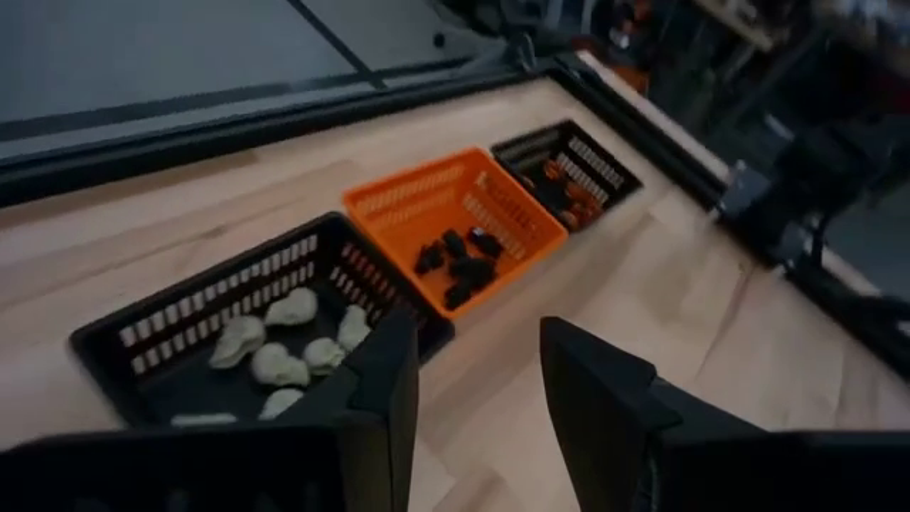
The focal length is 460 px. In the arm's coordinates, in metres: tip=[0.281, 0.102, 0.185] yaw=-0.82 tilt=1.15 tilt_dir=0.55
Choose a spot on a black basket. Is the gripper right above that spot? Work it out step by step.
Black basket: pixel (144, 347)
Going straight down, the gripper lands: below the picture
Error right in the picture ≈ -0.111 m
Error up in the picture ≈ 0.065 m
Picture right, in the arm's axes = (cos(yaw), sin(yaw)) = (cos(-0.82), sin(-0.82)) = (0.682, -0.731)
Picture up, in the arm's axes = (-sin(yaw), cos(yaw)) = (0.731, 0.682)
Move = error right × picture right + error up × picture up = -0.111 × (0.682, -0.731) + 0.065 × (0.731, 0.682) = (-0.028, 0.125) m
New position = tip + move = (0.281, 0.102) + (-0.028, 0.125) = (0.253, 0.227) m
Distance to move = √((-0.028)² + 0.125²) = 0.128 m
Lined up (within 0.02 m)? 0.128 ≥ 0.02, so no
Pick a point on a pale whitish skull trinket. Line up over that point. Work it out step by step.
Pale whitish skull trinket: pixel (242, 340)
Going straight down, the gripper lands: below the picture
Error right in the picture ≈ -0.069 m
Error up in the picture ≈ 0.085 m
Picture right, in the arm's axes = (cos(yaw), sin(yaw)) = (cos(-0.82), sin(-0.82)) = (0.682, -0.731)
Picture up, in the arm's axes = (-sin(yaw), cos(yaw)) = (0.731, 0.682)
Move = error right × picture right + error up × picture up = -0.069 × (0.682, -0.731) + 0.085 × (0.731, 0.682) = (0.015, 0.108) m
New position = tip + move = (0.281, 0.102) + (0.015, 0.108) = (0.296, 0.210) m
Distance to move = √(0.015² + 0.108²) = 0.109 m
Lined up before the move (within 0.02 m)? 0.109 ≥ 0.02, so no
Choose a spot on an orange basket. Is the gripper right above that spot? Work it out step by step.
Orange basket: pixel (457, 194)
Going straight down, the gripper lands: below the picture
Error right in the picture ≈ 0.060 m
Error up in the picture ≈ 0.274 m
Picture right, in the arm's axes = (cos(yaw), sin(yaw)) = (cos(-0.82), sin(-0.82)) = (0.682, -0.731)
Picture up, in the arm's axes = (-sin(yaw), cos(yaw)) = (0.731, 0.682)
Move = error right × picture right + error up × picture up = 0.060 × (0.682, -0.731) + 0.274 × (0.731, 0.682) = (0.241, 0.143) m
New position = tip + move = (0.281, 0.102) + (0.241, 0.143) = (0.522, 0.245) m
Distance to move = √(0.241² + 0.143²) = 0.280 m
Lined up (within 0.02 m)? 0.280 ≥ 0.02, so no
